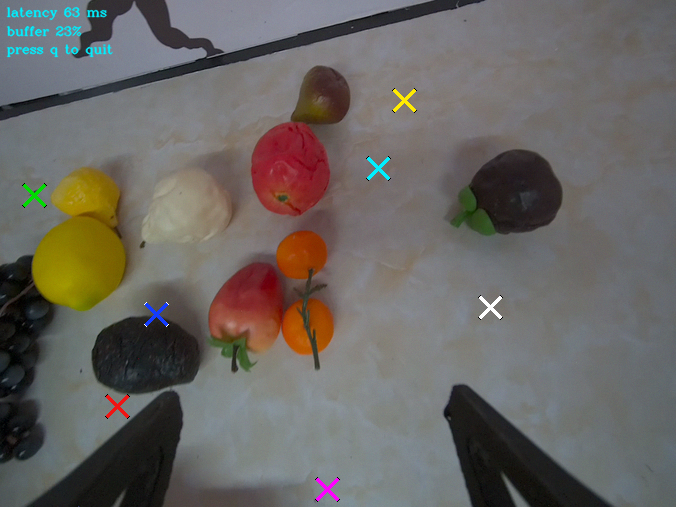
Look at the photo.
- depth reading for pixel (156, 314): 10.6 inches
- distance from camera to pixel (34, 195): 12.5 inches
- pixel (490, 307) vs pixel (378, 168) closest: pixel (490, 307)
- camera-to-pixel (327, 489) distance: 8.8 inches
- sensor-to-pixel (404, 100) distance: 11.8 inches
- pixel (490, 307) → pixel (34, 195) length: 20.4 inches
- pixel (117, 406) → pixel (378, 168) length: 12.8 inches
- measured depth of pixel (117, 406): 9.9 inches
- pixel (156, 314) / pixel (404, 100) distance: 12.8 inches
